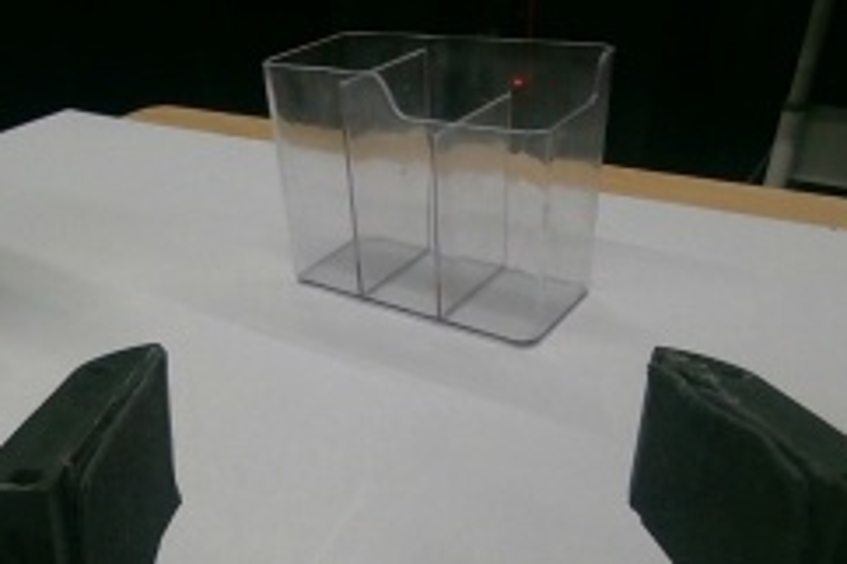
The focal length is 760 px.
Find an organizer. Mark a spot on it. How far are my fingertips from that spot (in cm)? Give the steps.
Where the fingertips would meet: pixel (405, 426), depth ≈ 11.2 cm
Organizer: pixel (435, 127), depth ≈ 27.4 cm
Forward = object depth - fingertip depth = 27.4 - 11.2 = 16.2 cm
Right of the fingertips ≈ 2.4 cm
Down from the fingertips ≈ -9.8 cm
Straight-line distance = sqrt(forward^2 + right^2 + down^2) = sqrt(16.2^2 + 2.4^2 + (-9.8)^2) = 19.1 cm
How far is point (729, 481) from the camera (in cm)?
8.2
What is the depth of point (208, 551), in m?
0.23
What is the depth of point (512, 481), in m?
0.24
